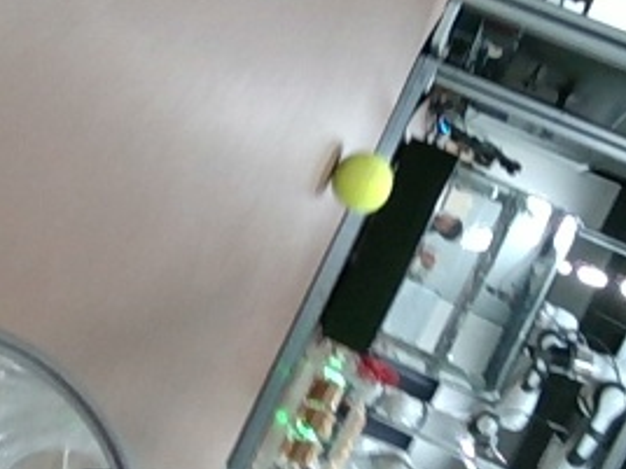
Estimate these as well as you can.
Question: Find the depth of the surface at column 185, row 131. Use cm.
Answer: 39.3

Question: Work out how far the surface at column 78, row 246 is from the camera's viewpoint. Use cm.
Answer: 32.6

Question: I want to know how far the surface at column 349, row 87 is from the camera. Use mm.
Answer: 825

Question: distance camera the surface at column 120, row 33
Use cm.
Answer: 27.7

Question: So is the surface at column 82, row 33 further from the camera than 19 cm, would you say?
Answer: Yes

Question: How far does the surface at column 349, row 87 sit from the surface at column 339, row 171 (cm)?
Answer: 21.6

